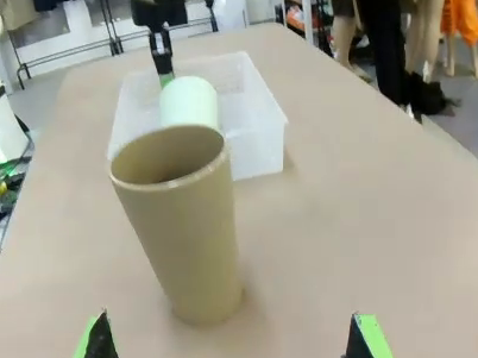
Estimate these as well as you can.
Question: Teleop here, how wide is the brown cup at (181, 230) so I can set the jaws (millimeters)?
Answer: That'd be about 72 mm.

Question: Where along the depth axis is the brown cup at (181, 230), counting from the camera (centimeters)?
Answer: 28.6 cm from the camera.

